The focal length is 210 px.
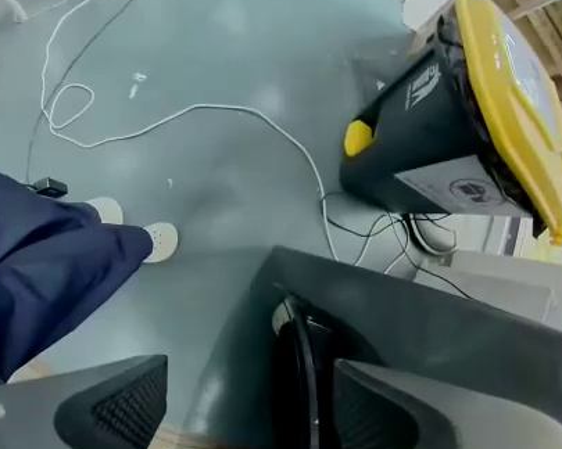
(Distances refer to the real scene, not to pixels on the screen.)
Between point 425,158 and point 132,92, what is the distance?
0.90 m

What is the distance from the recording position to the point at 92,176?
21.76 inches

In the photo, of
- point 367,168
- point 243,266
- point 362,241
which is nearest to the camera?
point 367,168

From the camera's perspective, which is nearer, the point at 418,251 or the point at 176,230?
the point at 176,230

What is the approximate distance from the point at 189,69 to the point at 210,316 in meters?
0.88

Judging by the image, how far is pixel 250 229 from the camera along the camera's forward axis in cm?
65.5

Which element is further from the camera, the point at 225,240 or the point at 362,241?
the point at 362,241

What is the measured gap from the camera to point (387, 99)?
20.99 inches

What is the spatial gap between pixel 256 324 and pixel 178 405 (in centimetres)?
47.7

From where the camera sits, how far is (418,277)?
0.75m

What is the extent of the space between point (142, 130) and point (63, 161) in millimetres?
339

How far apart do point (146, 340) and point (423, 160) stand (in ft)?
3.02

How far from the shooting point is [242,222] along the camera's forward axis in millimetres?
651

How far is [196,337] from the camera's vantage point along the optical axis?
594 millimetres

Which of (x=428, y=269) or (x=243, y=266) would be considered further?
(x=428, y=269)

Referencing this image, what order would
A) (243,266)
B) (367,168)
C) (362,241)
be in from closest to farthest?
(367,168)
(243,266)
(362,241)

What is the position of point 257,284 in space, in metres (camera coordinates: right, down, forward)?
(-0.074, 0.193, 0.648)

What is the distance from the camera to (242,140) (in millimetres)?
667

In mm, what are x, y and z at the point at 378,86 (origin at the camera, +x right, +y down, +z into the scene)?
(402, -567, 777)

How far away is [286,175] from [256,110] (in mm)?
250

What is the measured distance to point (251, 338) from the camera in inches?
25.01

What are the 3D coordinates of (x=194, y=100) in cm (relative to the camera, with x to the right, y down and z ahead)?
(-27.8, -43.6, 64.4)

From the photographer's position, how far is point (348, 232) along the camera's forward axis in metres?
0.73
